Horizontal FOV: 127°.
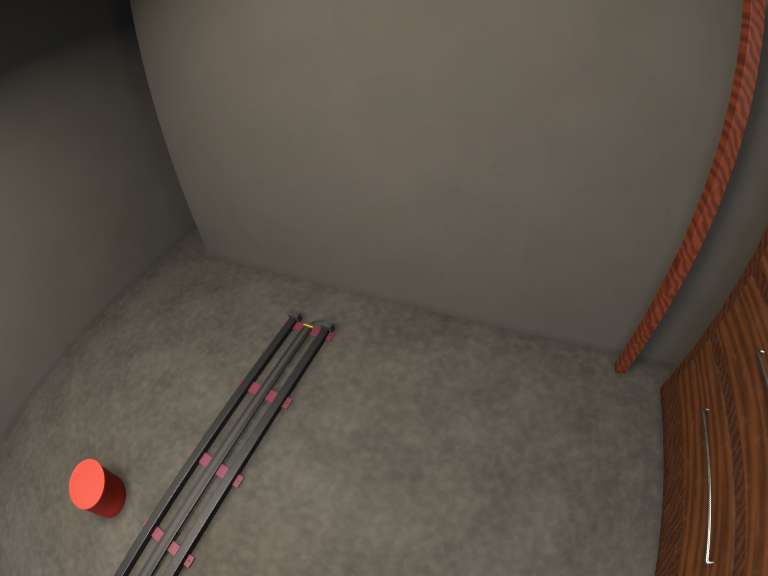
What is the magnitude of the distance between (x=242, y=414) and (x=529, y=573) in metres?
1.420

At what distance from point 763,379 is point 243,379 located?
2220 mm

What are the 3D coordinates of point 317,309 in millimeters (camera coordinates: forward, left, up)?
(2011, 390, -126)

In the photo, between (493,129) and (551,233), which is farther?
(551,233)

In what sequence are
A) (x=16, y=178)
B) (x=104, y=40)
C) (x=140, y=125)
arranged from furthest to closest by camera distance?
1. (x=140, y=125)
2. (x=104, y=40)
3. (x=16, y=178)

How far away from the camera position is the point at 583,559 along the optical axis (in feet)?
2.924

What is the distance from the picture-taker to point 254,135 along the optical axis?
158.8 centimetres

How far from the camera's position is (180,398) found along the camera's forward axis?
1.578 m

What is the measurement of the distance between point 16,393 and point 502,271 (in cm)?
328.7

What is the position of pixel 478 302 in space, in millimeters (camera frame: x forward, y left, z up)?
(1757, -490, -75)

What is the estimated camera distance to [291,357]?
5.675 ft

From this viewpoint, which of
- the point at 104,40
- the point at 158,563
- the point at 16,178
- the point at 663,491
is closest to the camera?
the point at 158,563

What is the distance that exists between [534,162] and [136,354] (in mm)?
2422

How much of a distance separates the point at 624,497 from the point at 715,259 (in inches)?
43.10

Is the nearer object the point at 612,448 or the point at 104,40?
the point at 612,448

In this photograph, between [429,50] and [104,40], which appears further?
[104,40]

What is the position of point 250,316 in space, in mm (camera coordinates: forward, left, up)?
(2004, 812, -173)

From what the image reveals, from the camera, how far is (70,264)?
5.863 ft

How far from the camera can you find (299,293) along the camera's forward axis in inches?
83.68

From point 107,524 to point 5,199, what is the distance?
200.6 cm

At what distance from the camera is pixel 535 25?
838mm

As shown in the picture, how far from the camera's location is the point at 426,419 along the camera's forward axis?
1.456 metres

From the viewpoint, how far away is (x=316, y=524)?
1127 millimetres
